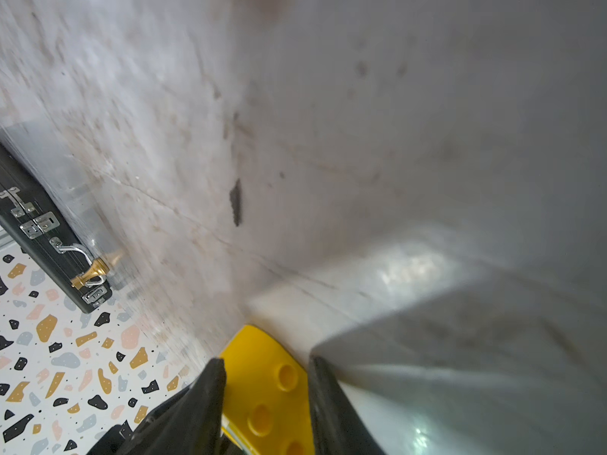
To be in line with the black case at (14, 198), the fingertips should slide 353 millimeters left.
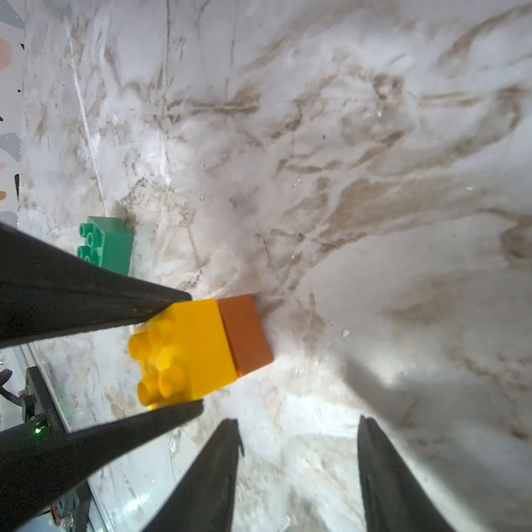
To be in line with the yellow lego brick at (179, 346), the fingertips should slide 43 millimeters left.
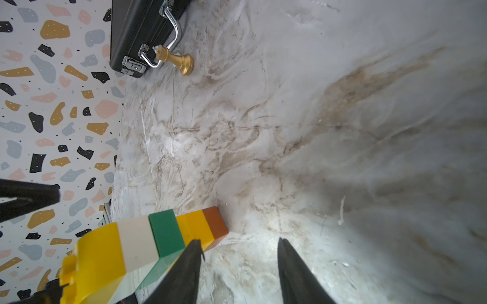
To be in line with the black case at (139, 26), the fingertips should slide 174 millimeters left.
